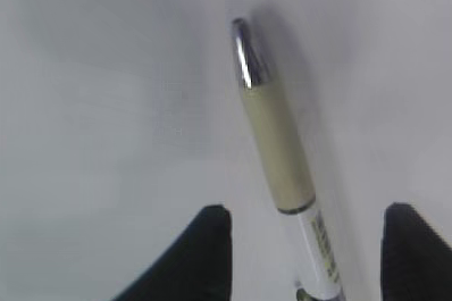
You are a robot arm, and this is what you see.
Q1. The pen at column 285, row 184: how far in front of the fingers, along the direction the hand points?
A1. 1.2in

